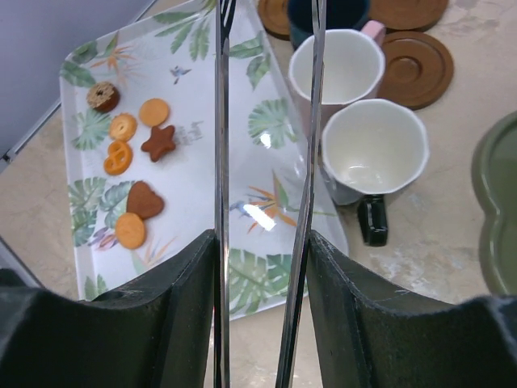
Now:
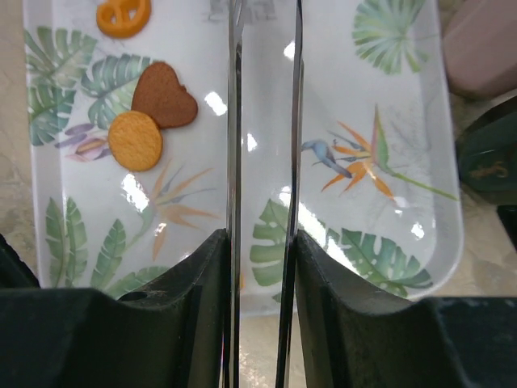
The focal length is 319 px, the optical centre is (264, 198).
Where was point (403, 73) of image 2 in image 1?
[286, 144]
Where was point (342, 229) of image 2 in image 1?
[267, 255]
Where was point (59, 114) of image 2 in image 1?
[89, 226]
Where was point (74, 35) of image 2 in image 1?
[94, 180]
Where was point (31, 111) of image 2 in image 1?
[73, 228]
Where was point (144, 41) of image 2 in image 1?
[130, 172]
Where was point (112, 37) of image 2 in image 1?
[113, 175]
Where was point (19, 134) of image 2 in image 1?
[69, 243]
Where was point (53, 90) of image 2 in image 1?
[85, 213]
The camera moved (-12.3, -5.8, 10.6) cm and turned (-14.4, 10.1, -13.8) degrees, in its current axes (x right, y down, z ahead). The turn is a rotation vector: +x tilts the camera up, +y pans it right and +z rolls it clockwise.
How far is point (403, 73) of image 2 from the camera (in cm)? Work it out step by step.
Same point in image 1: (286, 144)
Lens distortion: small
With the camera's turn undone = (286, 144) rotated by (14.4, -10.1, 13.8) degrees = (253, 57)
Parallax in x = 253 - 403 = -150 px
Pixels from centre = 253 - 264 = -11 px
Depth = (focal length · move right - pixels from centre · move ahead) / parallax = (319 · (-12.3) - (-11) · 10.6) / (-150) = (-3923.7 - (-116.6)) / (-150) = -3807.1 / (-150) = 25.4 cm
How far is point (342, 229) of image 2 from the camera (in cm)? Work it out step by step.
Same point in image 1: (267, 255)
Lens distortion: small
With the camera's turn undone = (267, 255) rotated by (14.4, -10.1, 13.8) degrees = (207, 167)
Parallax in x = 207 - 342 = -135 px
Pixels from centre = 207 - 264 = -57 px
Depth = (focal length · move right - pixels from centre · move ahead) / parallax = (319 · (-12.3) - (-57) · 10.6) / (-135) = (-3923.7 - (-604.2)) / (-135) = -3319.5 / (-135) = 24.6 cm
